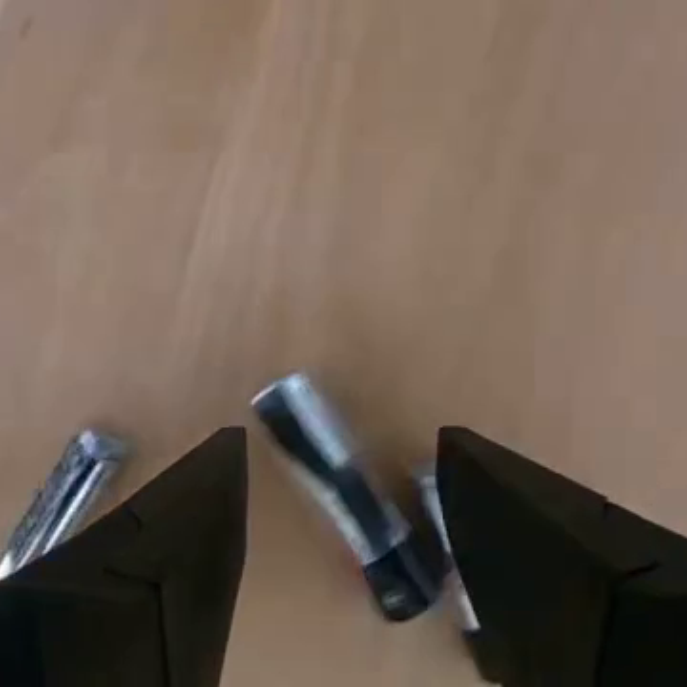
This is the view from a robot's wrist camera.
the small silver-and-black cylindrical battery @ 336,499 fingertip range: 0.8 cm
